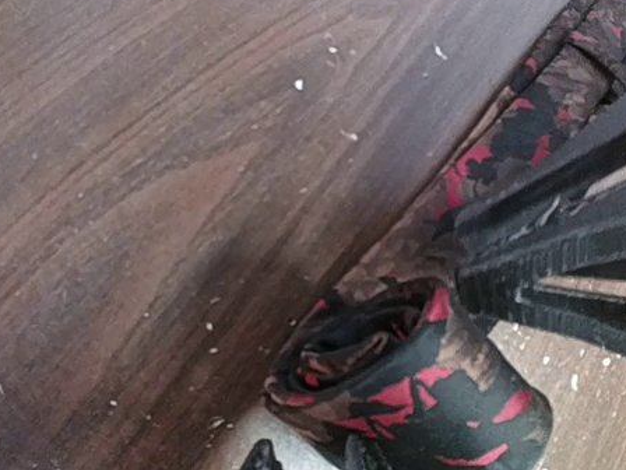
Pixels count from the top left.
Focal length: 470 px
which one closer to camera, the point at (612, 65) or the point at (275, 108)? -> The point at (275, 108).
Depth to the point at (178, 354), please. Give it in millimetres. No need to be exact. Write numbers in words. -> One hundred twenty-seven millimetres.
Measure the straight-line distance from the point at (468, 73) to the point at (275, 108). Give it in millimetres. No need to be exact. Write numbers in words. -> Eighty-eight millimetres.
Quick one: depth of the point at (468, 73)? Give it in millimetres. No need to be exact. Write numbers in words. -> One hundred eighty-three millimetres.
